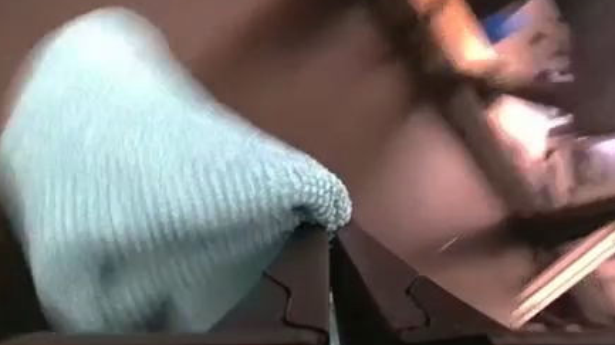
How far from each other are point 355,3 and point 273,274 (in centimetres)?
39.7

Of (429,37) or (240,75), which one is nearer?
(240,75)

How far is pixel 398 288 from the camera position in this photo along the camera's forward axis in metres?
0.071

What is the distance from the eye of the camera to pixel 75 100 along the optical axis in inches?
5.73

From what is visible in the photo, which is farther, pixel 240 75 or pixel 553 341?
pixel 240 75

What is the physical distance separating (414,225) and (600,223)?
220mm

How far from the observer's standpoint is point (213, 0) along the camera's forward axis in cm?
30.3

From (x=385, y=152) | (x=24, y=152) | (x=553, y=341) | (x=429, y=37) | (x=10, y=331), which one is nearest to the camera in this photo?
(x=553, y=341)

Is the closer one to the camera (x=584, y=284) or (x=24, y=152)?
(x=24, y=152)

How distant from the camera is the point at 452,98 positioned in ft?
1.646

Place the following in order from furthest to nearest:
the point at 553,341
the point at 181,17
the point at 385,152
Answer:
the point at 385,152 > the point at 181,17 > the point at 553,341

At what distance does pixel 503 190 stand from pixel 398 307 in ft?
1.646

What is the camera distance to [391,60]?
442 millimetres

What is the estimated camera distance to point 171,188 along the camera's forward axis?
4.44 inches

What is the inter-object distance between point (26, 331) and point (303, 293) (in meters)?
0.164

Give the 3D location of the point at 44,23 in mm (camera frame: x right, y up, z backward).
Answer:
(-131, 74, -220)

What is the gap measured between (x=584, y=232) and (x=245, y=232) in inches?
19.09

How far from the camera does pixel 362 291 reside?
0.244 ft

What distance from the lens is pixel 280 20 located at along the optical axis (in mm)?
345

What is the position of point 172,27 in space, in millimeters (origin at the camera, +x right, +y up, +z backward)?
(-82, 88, -273)

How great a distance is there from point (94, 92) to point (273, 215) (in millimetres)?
84

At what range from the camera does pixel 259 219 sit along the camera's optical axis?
101 mm

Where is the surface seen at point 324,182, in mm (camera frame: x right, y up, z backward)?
(4, -2, -102)
